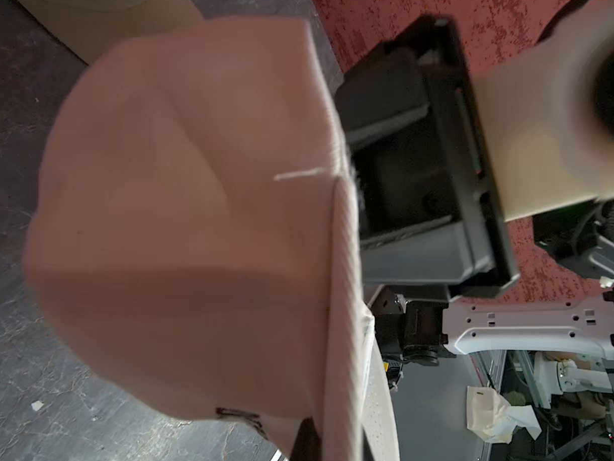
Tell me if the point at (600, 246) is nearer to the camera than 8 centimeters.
No.
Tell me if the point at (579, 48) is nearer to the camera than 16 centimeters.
Yes.
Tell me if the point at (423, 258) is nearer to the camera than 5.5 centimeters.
No.
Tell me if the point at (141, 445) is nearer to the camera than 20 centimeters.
No.
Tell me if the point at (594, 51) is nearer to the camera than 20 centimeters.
Yes.
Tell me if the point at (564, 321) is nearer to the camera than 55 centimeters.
Yes.
